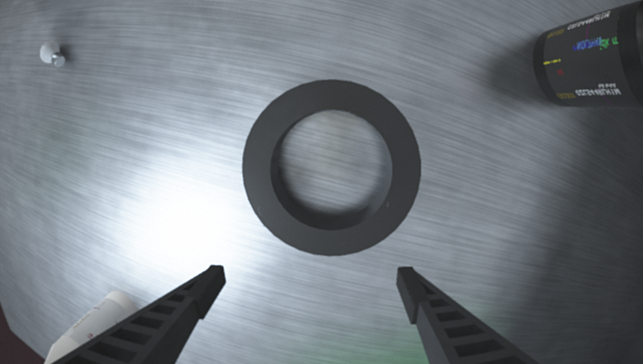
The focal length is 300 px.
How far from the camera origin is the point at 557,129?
188 mm

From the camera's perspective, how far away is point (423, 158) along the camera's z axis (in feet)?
0.66

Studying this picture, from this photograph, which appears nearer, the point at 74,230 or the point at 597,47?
the point at 597,47

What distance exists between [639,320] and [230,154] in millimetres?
590

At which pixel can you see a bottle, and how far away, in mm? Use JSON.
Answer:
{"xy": [620, 60], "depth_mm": 93}

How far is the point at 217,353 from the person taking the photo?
25.0 cm

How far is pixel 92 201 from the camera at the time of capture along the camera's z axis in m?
0.22

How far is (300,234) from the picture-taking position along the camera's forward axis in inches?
7.56

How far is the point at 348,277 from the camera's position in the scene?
0.731 feet

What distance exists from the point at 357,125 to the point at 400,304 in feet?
0.49

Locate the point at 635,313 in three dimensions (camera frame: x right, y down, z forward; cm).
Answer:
(44.9, 18.7, 22.3)

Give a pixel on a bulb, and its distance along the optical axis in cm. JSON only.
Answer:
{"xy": [51, 53], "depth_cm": 18.0}

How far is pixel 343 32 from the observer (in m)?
0.19

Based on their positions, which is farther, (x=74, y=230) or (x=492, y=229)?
(x=74, y=230)

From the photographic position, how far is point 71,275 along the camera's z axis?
247mm

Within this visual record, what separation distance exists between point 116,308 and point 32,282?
20.9cm

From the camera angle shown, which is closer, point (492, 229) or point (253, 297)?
point (492, 229)

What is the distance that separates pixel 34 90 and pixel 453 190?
1.381ft

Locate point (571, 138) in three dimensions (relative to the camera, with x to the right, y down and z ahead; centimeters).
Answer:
(21.2, -3.9, 18.9)
